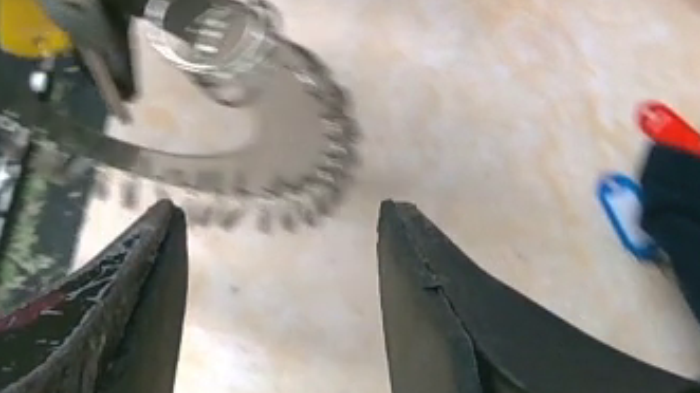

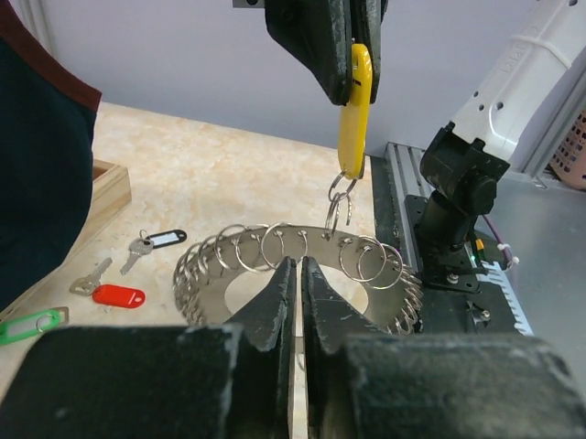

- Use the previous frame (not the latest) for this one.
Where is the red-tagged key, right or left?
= right
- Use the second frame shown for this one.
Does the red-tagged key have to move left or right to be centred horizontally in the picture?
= right
